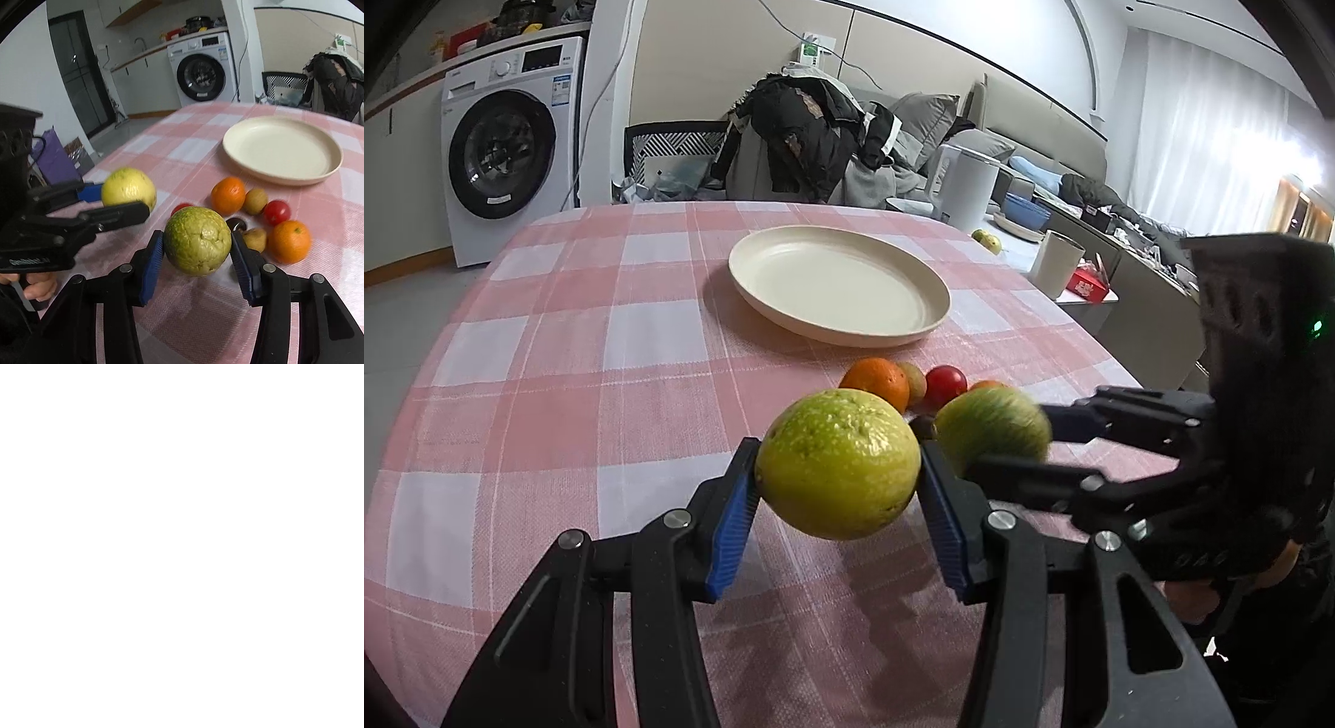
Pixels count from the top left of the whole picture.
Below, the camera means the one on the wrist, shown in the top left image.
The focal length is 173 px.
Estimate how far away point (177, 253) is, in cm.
9.3
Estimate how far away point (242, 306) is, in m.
0.117
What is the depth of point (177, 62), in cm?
125.7
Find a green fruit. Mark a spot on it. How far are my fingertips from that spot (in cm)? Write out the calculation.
Where the fingertips would meet: pixel (198, 242), depth: about 12.9 cm
Green fruit: pixel (197, 240), depth: about 9.1 cm
Forward = object depth - fingertip depth = 9.1 - 12.9 = -3.8 cm
Right of the fingertips: about -0.1 cm
Down from the fingertips: about -1.2 cm
Straight-line distance = sqrt(forward^2 + right^2 + down^2) = sqrt((-3.8)^2 + (-0.1)^2 + (-1.2)^2) = 4.0 cm
